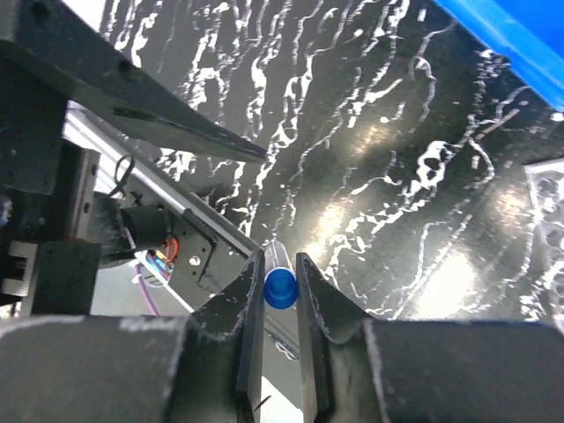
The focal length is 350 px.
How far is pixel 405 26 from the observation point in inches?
12.42

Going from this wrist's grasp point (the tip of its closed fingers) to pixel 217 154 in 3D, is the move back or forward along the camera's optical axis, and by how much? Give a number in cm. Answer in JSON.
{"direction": "forward", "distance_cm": 3.3}

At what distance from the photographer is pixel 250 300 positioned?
92 millimetres

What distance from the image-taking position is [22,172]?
11.9 cm

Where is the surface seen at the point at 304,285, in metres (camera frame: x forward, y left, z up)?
(0.105, -0.006, -0.021)

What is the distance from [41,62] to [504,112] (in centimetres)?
31.7

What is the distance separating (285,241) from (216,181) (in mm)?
124

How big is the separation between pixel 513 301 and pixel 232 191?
319 mm

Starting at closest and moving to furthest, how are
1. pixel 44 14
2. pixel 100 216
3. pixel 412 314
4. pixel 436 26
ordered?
1. pixel 44 14
2. pixel 436 26
3. pixel 412 314
4. pixel 100 216

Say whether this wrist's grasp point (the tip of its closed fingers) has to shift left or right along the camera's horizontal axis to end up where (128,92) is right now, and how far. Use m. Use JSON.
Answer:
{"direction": "left", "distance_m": 0.057}

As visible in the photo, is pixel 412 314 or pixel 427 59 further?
pixel 412 314

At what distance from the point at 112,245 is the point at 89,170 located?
24.2cm

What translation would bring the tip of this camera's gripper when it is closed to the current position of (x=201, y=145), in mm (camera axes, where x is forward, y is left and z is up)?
(19, 39, 53)

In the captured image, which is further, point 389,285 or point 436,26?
point 389,285

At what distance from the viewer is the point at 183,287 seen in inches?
19.68

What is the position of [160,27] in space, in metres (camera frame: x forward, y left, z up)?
(0.470, 0.172, 0.258)

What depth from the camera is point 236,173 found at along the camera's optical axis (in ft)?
1.418

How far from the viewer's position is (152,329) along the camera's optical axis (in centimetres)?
3.3

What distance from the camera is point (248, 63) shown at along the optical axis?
0.405m

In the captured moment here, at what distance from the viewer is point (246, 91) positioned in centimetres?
41.1

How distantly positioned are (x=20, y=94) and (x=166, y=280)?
440 mm

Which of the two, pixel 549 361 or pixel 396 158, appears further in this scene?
pixel 396 158

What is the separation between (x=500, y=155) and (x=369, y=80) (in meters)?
0.137

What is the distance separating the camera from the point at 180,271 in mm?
496

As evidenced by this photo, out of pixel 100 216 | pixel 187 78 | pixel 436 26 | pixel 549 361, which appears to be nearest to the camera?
pixel 549 361

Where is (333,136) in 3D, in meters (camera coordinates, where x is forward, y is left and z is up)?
(0.363, -0.050, 0.083)

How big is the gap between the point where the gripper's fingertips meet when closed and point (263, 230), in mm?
273
